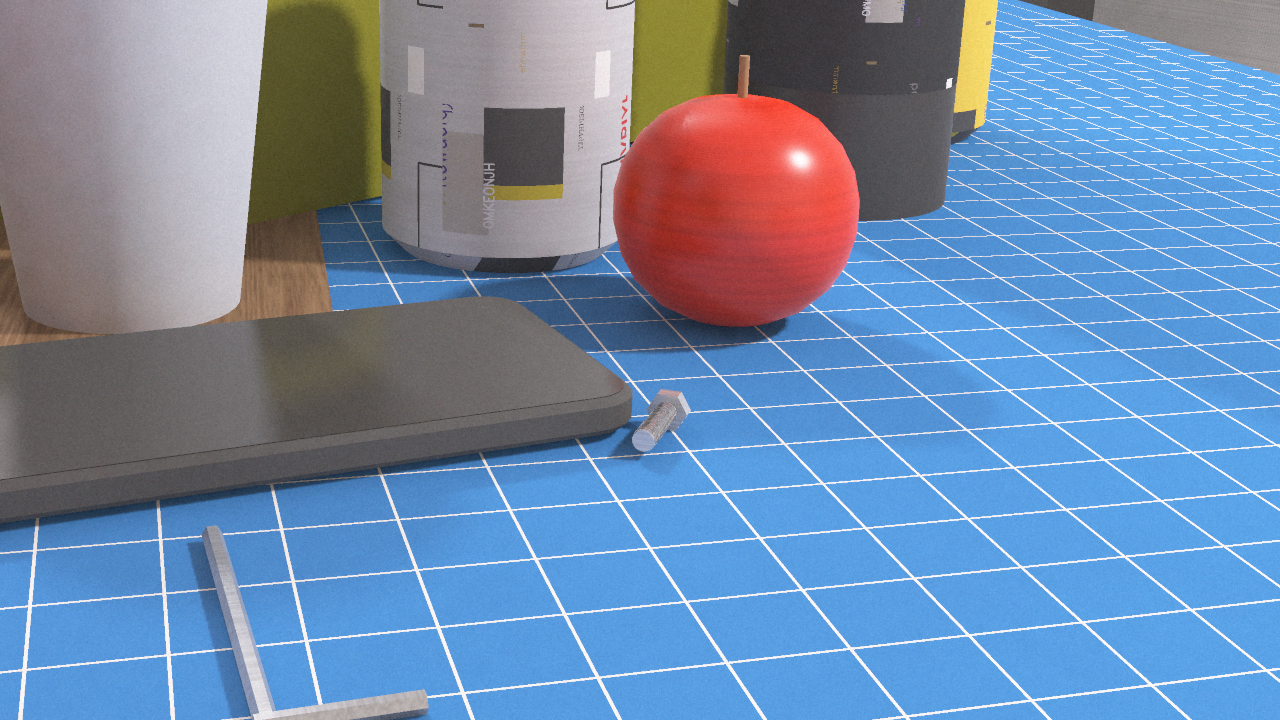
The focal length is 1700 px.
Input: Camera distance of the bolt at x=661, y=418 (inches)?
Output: 13.9 inches
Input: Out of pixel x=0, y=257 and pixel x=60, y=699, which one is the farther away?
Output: Pixel x=0, y=257
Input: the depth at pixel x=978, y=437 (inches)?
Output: 14.4 inches
